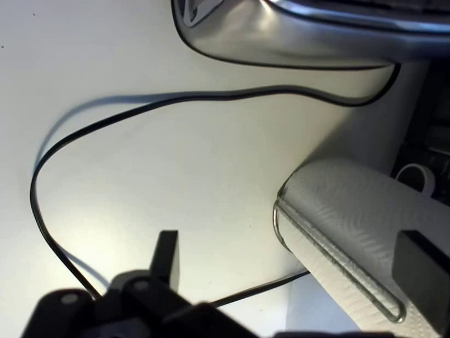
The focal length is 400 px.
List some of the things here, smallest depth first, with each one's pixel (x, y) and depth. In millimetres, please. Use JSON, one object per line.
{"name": "metal paper towel holder", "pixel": [391, 307], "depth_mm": 263}
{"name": "black power cord", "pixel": [268, 286], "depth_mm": 502}

